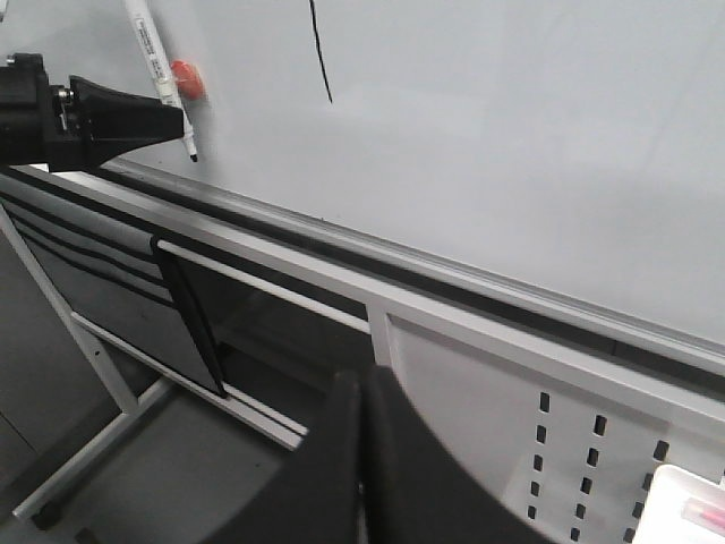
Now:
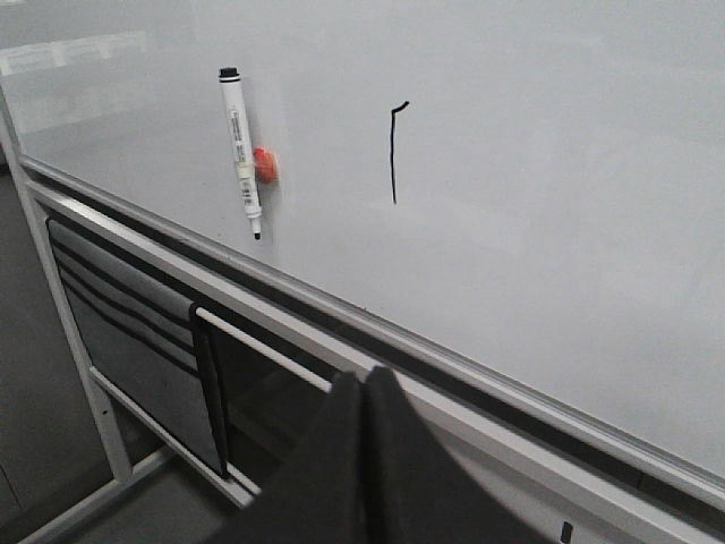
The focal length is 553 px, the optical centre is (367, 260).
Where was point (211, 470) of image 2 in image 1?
[209, 392]
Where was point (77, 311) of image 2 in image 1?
[42, 259]
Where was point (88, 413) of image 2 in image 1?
[82, 355]
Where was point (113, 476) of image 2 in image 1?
[121, 410]
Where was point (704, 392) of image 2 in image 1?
[671, 256]
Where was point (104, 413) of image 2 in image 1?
[97, 353]
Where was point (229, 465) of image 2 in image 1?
[225, 385]
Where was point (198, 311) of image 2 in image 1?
[160, 243]
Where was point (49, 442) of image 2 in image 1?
[49, 389]
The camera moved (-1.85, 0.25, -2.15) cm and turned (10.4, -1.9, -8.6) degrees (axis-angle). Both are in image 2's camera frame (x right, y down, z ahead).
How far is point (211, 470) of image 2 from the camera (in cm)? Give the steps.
In image 1: (209, 392)
Lens distortion: small
With the camera's turn undone = (209, 392) rotated by (-10.4, 1.9, 8.6) degrees = (194, 476)
Disparity in x = 194 - 211 = -17 px
Pixels from centre = 194 - 367 = -173 px
Depth = (focal length * move right - pixels from centre * move ahead) / disparity = (553 * (-1.85) - (-173) * (-2.15)) / (-17) = (-1023.05 - 371.95) / (-17) = -1395 / (-17) = 82.1 cm
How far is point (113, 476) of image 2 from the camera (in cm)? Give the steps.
In image 1: (121, 410)
Lens distortion: small
With the camera's turn undone = (121, 410) rotated by (-10.4, 1.9, 8.6) degrees = (100, 481)
Disparity in x = 100 - 113 = -13 px
Pixels from centre = 100 - 367 = -267 px
Depth = (focal length * move right - pixels from centre * move ahead) / disparity = (553 * (-1.85) - (-267) * (-2.15)) / (-13) = (-1023.05 - 574.05) / (-13) = -1597.1 / (-13) = 122.9 cm
